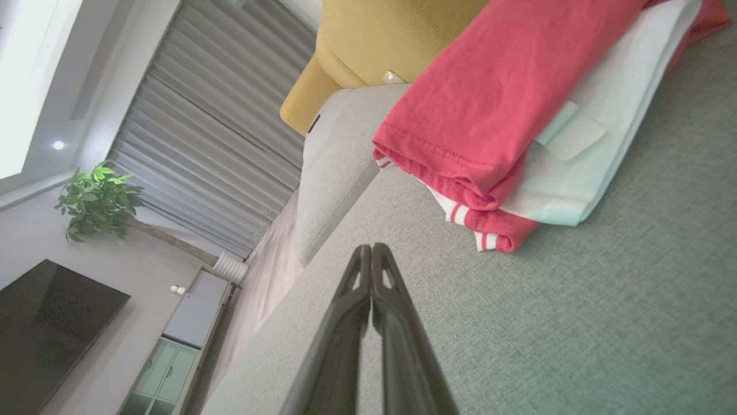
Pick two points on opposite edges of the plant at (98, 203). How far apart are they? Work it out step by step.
Actual size ≈ 70.5 cm
Edge pixels: (96, 167), (101, 232)
Size in the image = √((101 - 96)² + (232 - 167)²) = 65 px
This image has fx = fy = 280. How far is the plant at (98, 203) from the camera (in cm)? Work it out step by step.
Distance from the camera = focal length × actual size / size in the image = 280 × 70.5 / 65 = 303.7 cm
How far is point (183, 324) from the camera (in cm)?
238.8
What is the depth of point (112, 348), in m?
2.16
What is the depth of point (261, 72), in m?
3.33
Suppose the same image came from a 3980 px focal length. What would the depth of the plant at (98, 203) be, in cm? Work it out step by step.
Distance from the camera = focal length × actual size / size in the image = 3980 × 70.5 / 65 = 4316.8 cm
